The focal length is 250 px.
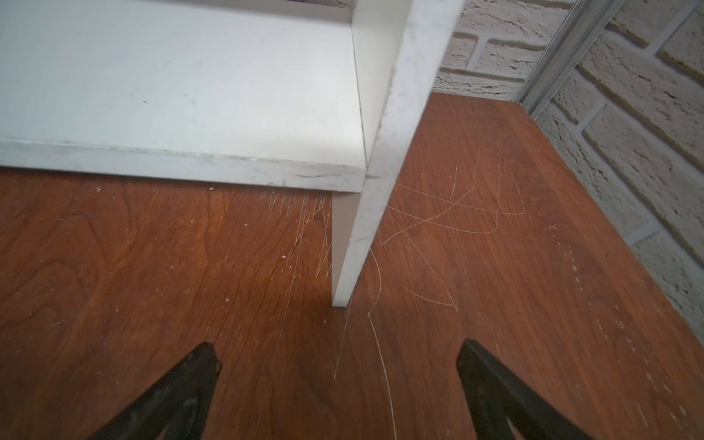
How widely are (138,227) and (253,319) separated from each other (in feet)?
0.383

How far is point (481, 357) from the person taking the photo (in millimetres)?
82

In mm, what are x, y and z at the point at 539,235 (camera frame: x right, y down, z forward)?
(188, 17, 234)

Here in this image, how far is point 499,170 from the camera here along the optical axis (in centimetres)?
28.5

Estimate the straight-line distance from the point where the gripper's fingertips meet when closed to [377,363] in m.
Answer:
0.073

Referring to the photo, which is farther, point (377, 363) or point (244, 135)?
point (377, 363)

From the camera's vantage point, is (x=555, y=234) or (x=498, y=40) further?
(x=498, y=40)

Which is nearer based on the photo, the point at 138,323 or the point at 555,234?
the point at 138,323

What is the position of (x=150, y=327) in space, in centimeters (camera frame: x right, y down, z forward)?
(-11.8, 6.4, 15.2)

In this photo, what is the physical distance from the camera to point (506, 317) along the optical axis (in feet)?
0.601

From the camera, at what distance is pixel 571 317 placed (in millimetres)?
189

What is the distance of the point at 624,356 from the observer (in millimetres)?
177

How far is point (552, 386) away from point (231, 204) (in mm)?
262

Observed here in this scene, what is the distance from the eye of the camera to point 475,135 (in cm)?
32.1

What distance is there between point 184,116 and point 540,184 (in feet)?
1.118

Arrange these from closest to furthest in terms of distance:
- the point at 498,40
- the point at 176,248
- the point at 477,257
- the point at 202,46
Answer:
the point at 202,46 < the point at 176,248 < the point at 477,257 < the point at 498,40

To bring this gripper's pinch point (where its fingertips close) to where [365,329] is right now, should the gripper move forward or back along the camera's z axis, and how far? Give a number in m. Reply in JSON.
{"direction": "forward", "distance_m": 0.071}

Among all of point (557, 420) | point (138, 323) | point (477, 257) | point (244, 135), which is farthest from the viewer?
point (477, 257)

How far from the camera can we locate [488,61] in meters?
0.393

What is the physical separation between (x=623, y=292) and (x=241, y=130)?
0.312 meters

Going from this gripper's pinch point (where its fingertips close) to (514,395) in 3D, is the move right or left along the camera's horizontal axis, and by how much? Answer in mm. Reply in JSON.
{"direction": "right", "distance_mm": 46}

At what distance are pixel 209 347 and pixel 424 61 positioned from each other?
0.109m

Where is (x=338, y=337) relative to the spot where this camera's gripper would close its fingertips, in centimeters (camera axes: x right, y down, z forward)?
(-0.3, 2.3, 6.6)

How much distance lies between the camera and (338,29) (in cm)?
14.6

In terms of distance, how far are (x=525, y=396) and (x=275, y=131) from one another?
10.4cm

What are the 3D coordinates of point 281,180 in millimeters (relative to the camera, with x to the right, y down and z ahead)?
(-20, -11, 83)

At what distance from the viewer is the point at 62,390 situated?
13.1 centimetres
